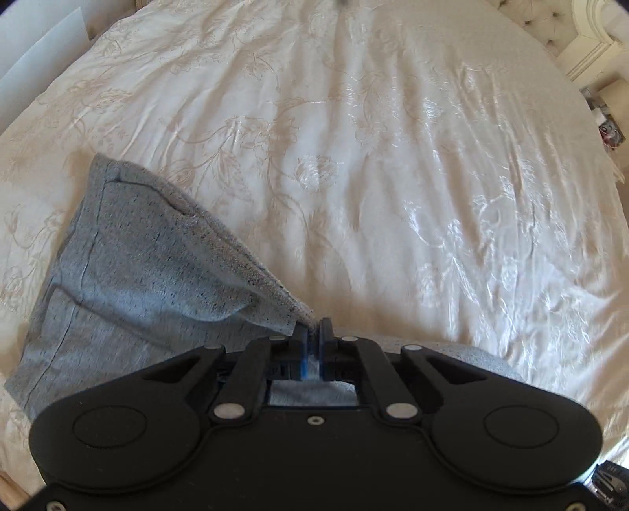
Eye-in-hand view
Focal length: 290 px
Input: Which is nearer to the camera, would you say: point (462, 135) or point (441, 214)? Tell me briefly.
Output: Of point (441, 214) and point (462, 135), the one nearer the lens is point (441, 214).
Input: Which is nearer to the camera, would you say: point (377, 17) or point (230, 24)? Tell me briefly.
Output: Of point (230, 24) and point (377, 17), the one nearer the lens is point (230, 24).
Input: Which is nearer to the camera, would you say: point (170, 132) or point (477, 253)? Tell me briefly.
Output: Of point (477, 253) and point (170, 132), the one nearer the lens is point (170, 132).
